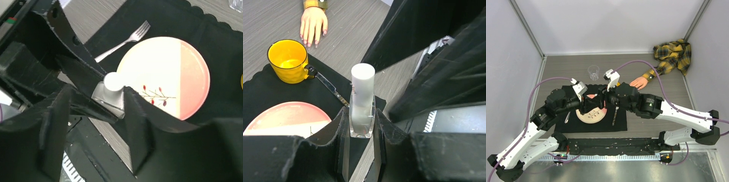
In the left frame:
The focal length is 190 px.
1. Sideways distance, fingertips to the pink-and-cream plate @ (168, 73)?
Right by 6 in
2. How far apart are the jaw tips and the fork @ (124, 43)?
15 in
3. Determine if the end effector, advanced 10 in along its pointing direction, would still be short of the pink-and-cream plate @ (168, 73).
No
